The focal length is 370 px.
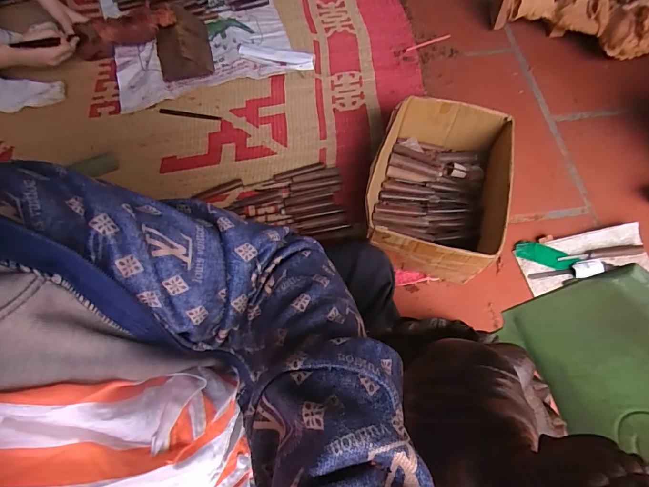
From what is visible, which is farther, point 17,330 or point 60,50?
point 60,50

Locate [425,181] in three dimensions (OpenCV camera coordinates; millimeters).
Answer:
(221, -136, 818)

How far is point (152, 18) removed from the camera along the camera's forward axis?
878mm

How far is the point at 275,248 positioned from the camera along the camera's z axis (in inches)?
10.01

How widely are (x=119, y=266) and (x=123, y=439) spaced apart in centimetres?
8.8

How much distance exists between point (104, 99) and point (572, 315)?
1.03 metres

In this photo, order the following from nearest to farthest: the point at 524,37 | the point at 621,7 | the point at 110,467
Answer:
the point at 110,467 → the point at 621,7 → the point at 524,37

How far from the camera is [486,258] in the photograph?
63.3cm

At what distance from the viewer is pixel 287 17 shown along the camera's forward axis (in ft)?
3.31

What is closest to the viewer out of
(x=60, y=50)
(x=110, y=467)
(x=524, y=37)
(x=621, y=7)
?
(x=110, y=467)

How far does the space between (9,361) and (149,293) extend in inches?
2.52

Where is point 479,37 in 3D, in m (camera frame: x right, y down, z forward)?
(0.415, -0.550, 1.001)

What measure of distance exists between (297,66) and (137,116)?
40.8cm

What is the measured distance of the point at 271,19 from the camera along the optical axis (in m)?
1.00

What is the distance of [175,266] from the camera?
214mm

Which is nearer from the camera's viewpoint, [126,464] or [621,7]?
[126,464]

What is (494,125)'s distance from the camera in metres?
0.76

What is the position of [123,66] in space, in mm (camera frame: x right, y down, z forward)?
(-500, -440, 931)

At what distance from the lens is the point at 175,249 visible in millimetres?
217

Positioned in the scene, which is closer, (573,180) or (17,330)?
(17,330)

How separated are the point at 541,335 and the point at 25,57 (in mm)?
1045

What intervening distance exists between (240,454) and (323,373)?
0.22 m

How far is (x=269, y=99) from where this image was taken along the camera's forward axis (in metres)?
0.93
